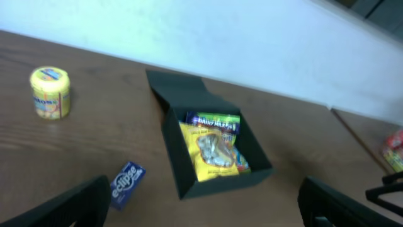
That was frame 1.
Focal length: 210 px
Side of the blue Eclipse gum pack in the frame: left.
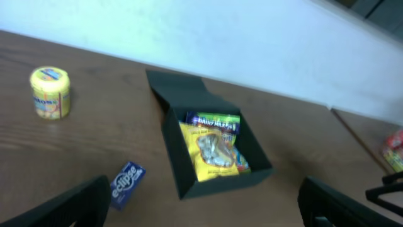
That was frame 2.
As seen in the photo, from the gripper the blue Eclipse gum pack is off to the left.
